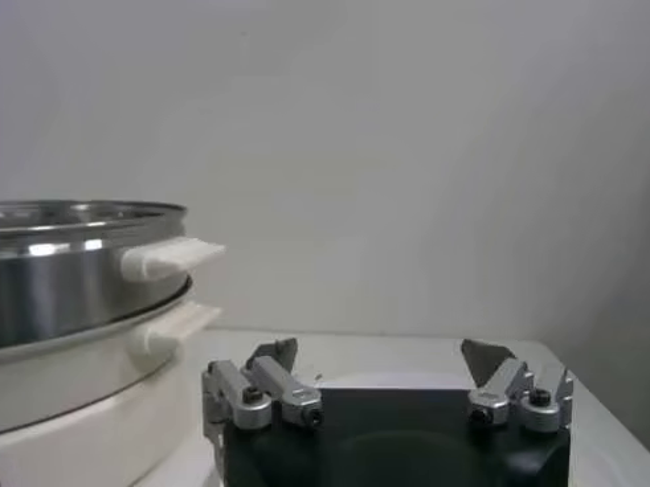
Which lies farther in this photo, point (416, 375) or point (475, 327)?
point (475, 327)

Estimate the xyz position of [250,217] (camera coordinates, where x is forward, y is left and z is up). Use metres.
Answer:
(0.691, 0.114, 0.040)

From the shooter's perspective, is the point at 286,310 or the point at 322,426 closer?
the point at 322,426

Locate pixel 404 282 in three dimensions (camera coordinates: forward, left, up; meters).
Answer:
(0.681, -0.127, -0.062)

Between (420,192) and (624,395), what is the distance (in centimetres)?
47.7

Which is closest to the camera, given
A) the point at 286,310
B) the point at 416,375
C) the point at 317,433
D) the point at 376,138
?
the point at 317,433

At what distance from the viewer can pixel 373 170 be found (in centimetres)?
65.6

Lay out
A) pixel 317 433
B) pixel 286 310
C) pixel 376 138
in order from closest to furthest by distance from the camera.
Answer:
1. pixel 317 433
2. pixel 376 138
3. pixel 286 310

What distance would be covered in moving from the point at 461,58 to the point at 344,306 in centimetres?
41.3

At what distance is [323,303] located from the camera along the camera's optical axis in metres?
0.700

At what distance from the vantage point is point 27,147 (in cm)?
71.7

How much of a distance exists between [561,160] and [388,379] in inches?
16.14

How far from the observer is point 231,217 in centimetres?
69.4

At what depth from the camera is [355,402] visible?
0.526ft

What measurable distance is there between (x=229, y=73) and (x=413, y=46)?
274 mm

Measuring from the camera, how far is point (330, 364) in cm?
61.2

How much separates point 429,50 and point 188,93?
0.364 meters

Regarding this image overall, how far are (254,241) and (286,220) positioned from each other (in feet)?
0.203

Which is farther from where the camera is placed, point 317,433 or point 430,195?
point 430,195

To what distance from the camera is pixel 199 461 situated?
40.3 cm

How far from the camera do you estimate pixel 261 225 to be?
69.1cm

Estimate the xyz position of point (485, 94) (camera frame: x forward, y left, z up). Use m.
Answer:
(0.617, -0.235, 0.218)

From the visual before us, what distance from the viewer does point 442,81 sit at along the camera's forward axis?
622 mm
